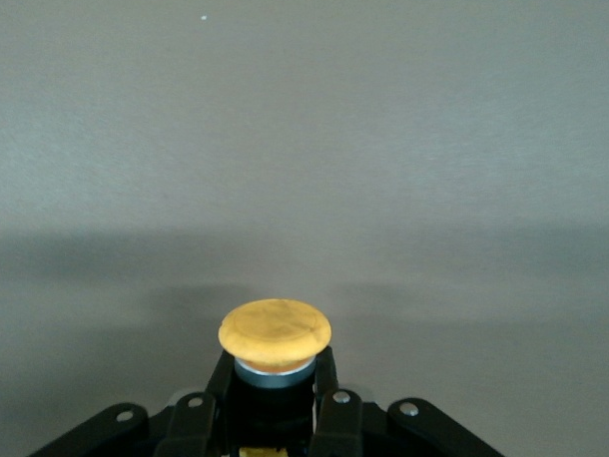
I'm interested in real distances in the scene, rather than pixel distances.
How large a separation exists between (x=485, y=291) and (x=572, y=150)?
100 millimetres

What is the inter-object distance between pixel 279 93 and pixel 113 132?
0.101 meters

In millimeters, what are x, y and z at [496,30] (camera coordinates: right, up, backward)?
(114, 118, -227)

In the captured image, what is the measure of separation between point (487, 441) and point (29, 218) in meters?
0.316

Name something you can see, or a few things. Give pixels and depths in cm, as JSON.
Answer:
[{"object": "button", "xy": [274, 335], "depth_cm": 12.7}]

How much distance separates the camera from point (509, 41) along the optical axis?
0.227m

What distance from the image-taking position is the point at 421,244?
23.5cm

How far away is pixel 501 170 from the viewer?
0.761 feet

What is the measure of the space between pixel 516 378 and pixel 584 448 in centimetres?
6.4

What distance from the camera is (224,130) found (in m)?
0.228

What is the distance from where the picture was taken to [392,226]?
23.4 centimetres

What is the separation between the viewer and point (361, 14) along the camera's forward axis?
225 mm

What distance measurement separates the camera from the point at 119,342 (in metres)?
0.236

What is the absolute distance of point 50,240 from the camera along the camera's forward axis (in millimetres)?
232

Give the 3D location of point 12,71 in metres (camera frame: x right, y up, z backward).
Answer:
(-0.172, 0.093, -0.225)
